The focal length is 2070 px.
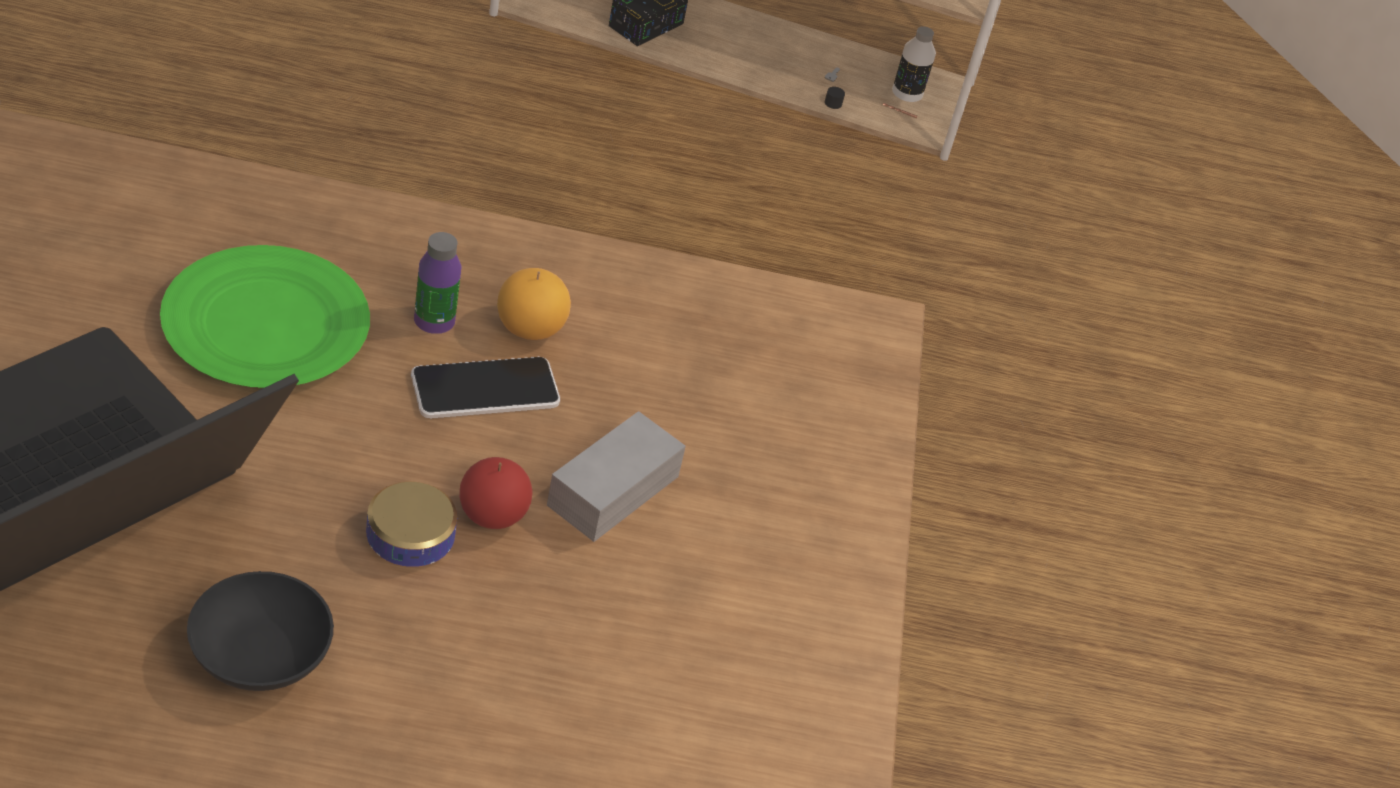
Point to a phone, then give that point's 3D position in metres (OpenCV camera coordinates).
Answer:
[484,387], at (-0.223, -0.007, 2.136)

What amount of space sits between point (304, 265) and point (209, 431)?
44.2 cm

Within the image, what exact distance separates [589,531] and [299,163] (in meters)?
1.491

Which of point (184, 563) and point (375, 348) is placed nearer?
point (184, 563)

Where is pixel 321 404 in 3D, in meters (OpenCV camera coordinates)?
(-0.383, 0.011, 2.092)

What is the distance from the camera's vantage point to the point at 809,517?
82.53 inches

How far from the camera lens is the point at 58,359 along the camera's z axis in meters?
2.059

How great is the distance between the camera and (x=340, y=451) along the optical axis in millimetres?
2052

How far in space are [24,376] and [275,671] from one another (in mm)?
431

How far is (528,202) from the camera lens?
3.345 meters

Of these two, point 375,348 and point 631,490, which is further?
point 375,348

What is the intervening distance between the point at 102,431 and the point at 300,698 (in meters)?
0.362

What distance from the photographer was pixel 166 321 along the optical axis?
2.117 meters

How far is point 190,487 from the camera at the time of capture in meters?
1.954

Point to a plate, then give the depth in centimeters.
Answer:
(264,315), 216.1 centimeters

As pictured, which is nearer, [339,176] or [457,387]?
[457,387]

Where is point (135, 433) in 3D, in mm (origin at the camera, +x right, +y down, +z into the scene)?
(-549, 38, 2008)

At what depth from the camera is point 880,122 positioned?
3.637 meters

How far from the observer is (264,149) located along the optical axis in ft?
10.917
